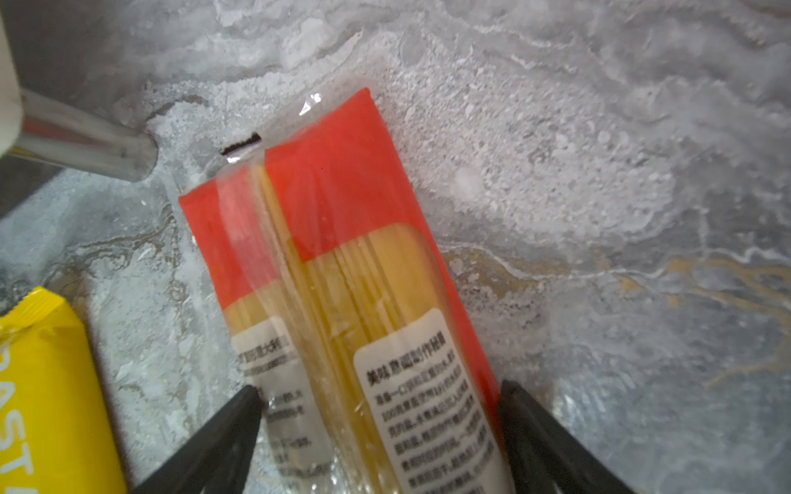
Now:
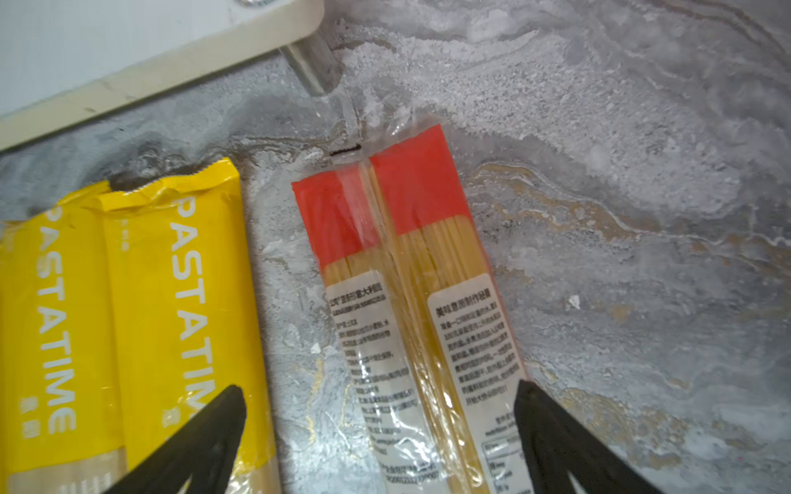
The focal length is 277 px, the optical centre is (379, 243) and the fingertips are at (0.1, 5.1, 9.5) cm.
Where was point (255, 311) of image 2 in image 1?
[113, 455]
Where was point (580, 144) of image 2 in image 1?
[440, 170]
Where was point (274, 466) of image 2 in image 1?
out of view
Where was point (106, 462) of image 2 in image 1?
out of view
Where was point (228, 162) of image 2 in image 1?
[45, 290]
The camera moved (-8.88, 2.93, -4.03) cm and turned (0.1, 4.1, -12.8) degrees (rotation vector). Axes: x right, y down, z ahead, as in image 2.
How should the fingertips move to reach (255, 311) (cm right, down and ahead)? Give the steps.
In image 1: (113, 455)
Lens distortion: small
Corrected for the turn = (113, 455) rotated by (-0.1, -4.1, 12.8) degrees = (26, 401)
Disparity in x = 26 - 255 = -229 px
Pixels from centre = 26 - 379 = -353 px
Depth = (focal length · move right - pixels from centre · move ahead) / disparity = (277 · (-8.88) - (-353) · (-4.03)) / (-229) = (-2459.76 - 1422.59) / (-229) = -3882.35 / (-229) = 17.0 cm
Right of the camera ≈ -7.6 cm
Down from the camera ≈ 3.9 cm
Offset = (right, down, depth) - fingertips = (-7.6, 3.9, 17.0) - (0.1, 5.1, 9.5) = (-7.7, -1.2, 7.5) cm
Between the fingers? no
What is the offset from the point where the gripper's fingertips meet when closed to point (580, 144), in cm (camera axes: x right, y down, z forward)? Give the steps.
In image 1: (440, 170)
Lens distortion: small
Corrected for the turn = (440, 170) rotated by (-0.1, -4.1, 12.8) degrees = (434, 185)
Disparity in x = 434 - 580 = -146 px
Pixels from centre = 434 - 379 = 55 px
Depth = (focal length · move right - pixels from centre · move ahead) / disparity = (277 · (-8.88) - 55 · (-4.03)) / (-146) = (-2459.76 - (-221.65)) / (-146) = -2238.11 / (-146) = 15.3 cm
Right of the camera ≈ 11.2 cm
Down from the camera ≈ -5.2 cm
Offset = (right, down, depth) - fingertips = (11.2, -5.2, 15.3) - (0.1, 5.1, 9.5) = (11.1, -10.3, 5.8) cm
Between the fingers? no
